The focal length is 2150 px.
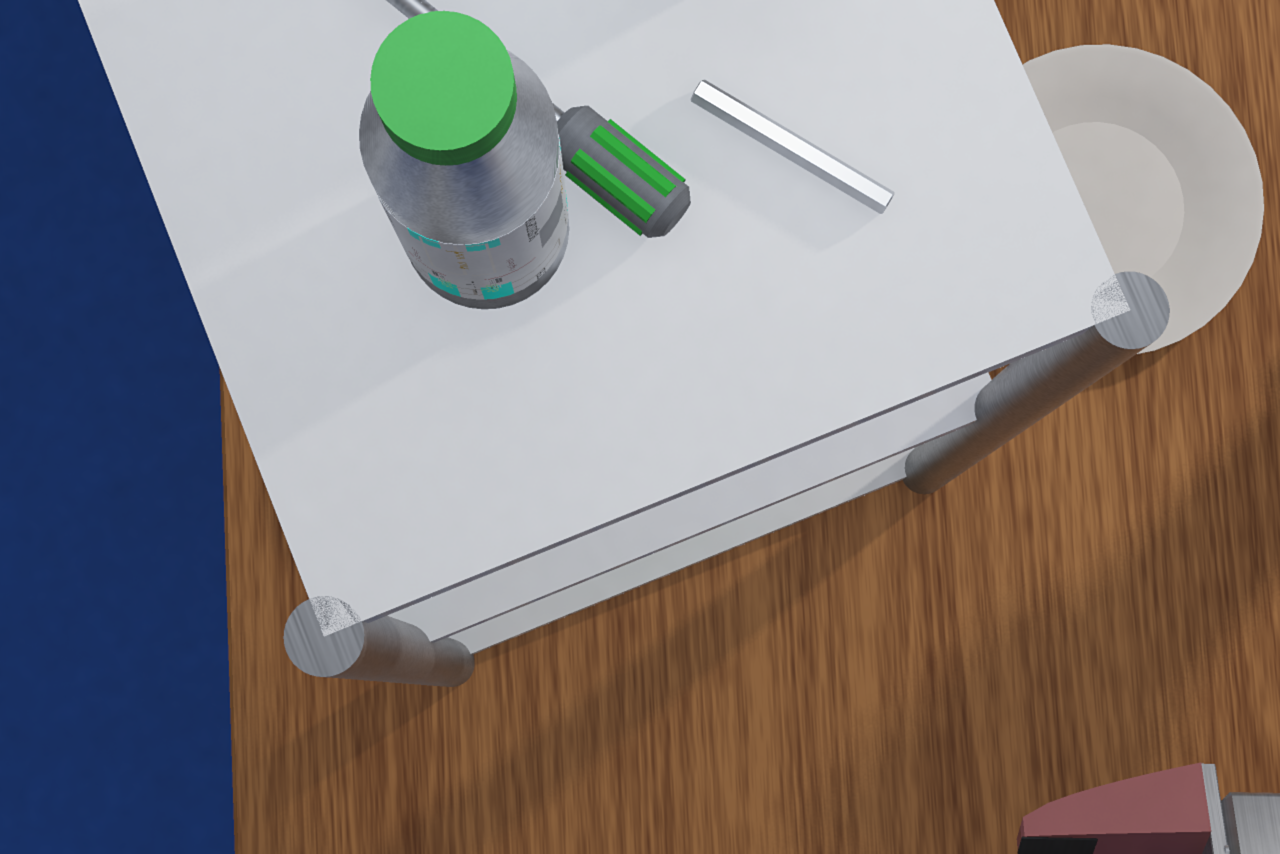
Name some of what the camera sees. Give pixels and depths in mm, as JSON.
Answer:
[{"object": "bottle", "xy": [466, 160], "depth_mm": 457}]

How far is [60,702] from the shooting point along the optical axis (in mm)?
1672

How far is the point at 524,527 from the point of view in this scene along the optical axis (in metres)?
0.577

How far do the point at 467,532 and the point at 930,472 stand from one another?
1.270ft

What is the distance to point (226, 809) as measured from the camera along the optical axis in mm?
1662

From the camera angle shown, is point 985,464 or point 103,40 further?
point 985,464

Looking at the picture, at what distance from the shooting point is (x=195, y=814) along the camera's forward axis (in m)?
1.661

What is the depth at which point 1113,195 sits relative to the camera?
1.009 metres

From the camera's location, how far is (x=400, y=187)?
1.569ft

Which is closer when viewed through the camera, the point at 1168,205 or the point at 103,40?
the point at 103,40

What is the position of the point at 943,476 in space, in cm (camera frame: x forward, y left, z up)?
(91.8, -13.0, -2.1)

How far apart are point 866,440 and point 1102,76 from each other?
0.311m

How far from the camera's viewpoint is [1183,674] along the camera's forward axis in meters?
0.985

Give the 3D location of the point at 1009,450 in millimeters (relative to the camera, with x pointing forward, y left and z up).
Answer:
(998, -172, -11)

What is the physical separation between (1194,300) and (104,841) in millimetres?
1019

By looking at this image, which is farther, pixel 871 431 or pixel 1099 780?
pixel 1099 780

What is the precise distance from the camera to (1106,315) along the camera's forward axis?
0.585 meters

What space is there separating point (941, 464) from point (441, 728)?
0.263 m
